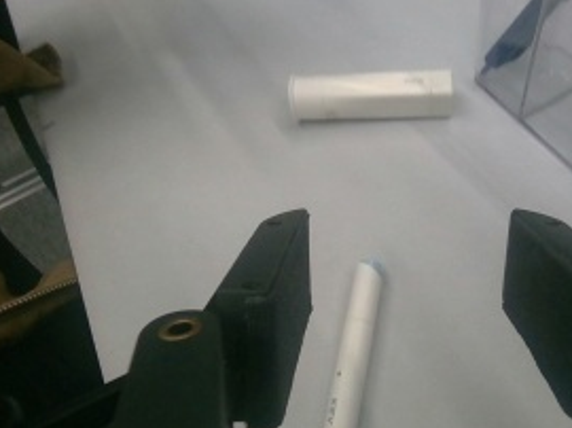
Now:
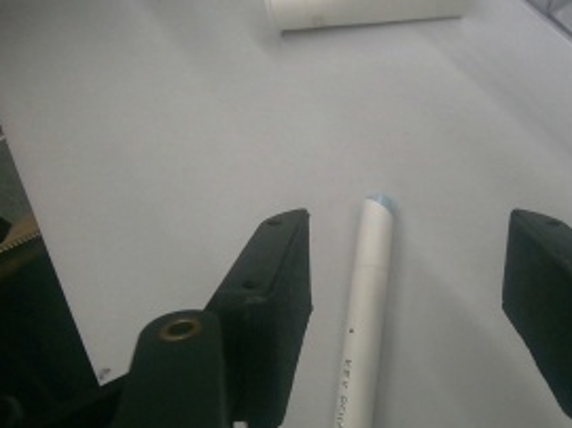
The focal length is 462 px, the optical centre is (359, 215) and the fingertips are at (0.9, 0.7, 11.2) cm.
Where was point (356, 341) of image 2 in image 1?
[342, 382]
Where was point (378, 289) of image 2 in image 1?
[364, 341]
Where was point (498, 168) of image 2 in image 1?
[474, 242]
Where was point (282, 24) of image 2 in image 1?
[301, 115]
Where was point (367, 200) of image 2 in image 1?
[361, 263]
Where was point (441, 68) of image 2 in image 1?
[430, 157]
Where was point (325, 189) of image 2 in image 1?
[325, 253]
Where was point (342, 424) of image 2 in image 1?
out of view
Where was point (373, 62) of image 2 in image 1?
[374, 149]
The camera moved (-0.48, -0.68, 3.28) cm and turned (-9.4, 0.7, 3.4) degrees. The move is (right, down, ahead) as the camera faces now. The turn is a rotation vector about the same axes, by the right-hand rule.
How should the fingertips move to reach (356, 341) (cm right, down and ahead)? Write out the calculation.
Same point in image 1: (342, 382)
Lens distortion: small
Without the rotation = (342, 382) rotated by (9.4, -0.7, -3.4) degrees = (345, 301)
Disparity in y = 301 - 341 = -40 px
Pixels from centre = 301 - 215 = 86 px
Depth = (focal length * move down - pixels from centre * move ahead) / disparity = (462 * (-0.68) - 86 * 3.28) / (-40) = (-314.16 - 282.08) / (-40) = -596.24 / (-40) = 14.9 cm
Right of the camera = (x - centre x) * depth / focal length = (356 - 359) * 14.9 / 462 = -0.1 cm
Down from the camera = (y - centre y) * depth / focal length = (341 - 215) * 14.9 / 462 = 4.1 cm
From the fingertips = (right, down, depth) - fingertips = (-0.1, 4.1, 14.9) - (0.9, 0.7, 11.2) = (-1.0, 3.4, 3.7) cm
Between the fingers? no
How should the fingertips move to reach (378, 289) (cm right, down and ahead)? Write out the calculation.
Same point in image 1: (364, 341)
Lens distortion: small
Without the rotation = (364, 341) rotated by (9.4, -0.7, -3.4) degrees = (363, 262)
Disparity in y = 262 - 289 = -27 px
Pixels from centre = 262 - 215 = 47 px
Depth = (focal length * move down - pixels from centre * move ahead) / disparity = (462 * (-0.68) - 47 * 3.28) / (-27) = (-314.16 - 154.16) / (-27) = -468.32 / (-27) = 17.3 cm
Right of the camera = (x - centre x) * depth / focal length = (378 - 359) * 17.3 / 462 = 0.7 cm
Down from the camera = (y - centre y) * depth / focal length = (289 - 215) * 17.3 / 462 = 2.8 cm
From the fingertips = (right, down, depth) - fingertips = (0.7, 2.8, 17.3) - (0.9, 0.7, 11.2) = (-0.2, 2.1, 6.1) cm
Between the fingers? no
